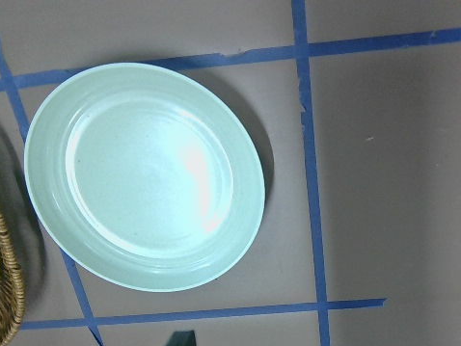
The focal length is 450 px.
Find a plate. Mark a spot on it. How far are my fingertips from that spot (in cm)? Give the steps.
Where the fingertips would meet: at (331, 339), depth ≈ 15.9 cm
Plate: at (144, 175), depth ≈ 38.4 cm
Ahead = object depth − fingertip depth = 38.4 − 15.9 = 22.5 cm
Right of the fingertips ≈ -14.3 cm
Down from the fingertips ≈ -8.5 cm
Total distance = √(ahead² + right² + down²) = √(22.5² + (-14.3)² + (-8.5)²) = 28.0 cm
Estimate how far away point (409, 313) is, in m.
0.44
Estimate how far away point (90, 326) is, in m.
0.46
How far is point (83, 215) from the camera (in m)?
0.40
